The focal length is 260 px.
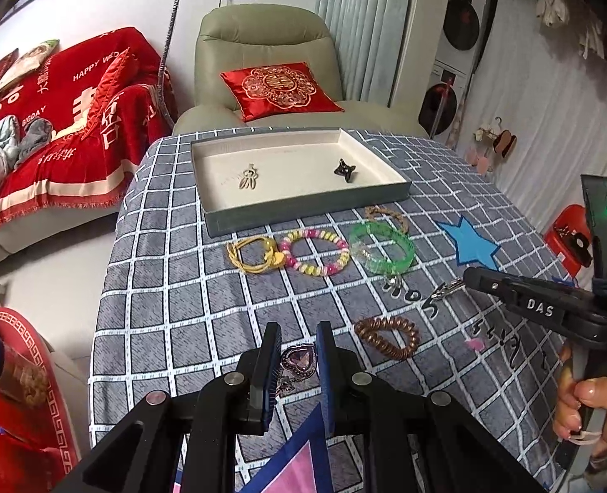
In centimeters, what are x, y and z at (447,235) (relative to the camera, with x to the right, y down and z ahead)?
(20.6, -1.9, 32.7)

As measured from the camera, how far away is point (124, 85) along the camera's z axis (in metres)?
0.69

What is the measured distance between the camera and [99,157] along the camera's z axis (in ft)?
2.15

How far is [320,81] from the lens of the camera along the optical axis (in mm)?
1160

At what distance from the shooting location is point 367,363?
0.19 metres

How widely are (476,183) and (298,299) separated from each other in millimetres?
528

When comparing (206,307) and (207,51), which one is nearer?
(206,307)

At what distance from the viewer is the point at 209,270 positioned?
239 millimetres

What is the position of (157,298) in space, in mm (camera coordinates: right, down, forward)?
(-137, 47, 210)

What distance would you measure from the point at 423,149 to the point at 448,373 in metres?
0.55

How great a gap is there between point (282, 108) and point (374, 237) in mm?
784

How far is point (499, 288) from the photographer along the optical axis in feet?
0.51

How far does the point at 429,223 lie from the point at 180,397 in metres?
0.36

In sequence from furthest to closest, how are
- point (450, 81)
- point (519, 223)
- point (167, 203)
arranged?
1. point (450, 81)
2. point (519, 223)
3. point (167, 203)

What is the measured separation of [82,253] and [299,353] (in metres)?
1.25

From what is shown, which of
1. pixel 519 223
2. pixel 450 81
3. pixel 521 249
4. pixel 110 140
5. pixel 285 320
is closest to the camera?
pixel 285 320

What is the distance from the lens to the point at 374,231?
304 millimetres

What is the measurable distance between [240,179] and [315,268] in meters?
0.18

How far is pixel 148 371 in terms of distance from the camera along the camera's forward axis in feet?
0.53

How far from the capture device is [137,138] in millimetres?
693

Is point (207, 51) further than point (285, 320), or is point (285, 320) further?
point (207, 51)

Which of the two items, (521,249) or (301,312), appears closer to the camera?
(301,312)

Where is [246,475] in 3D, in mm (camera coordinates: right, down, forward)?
(-39, 154, 119)
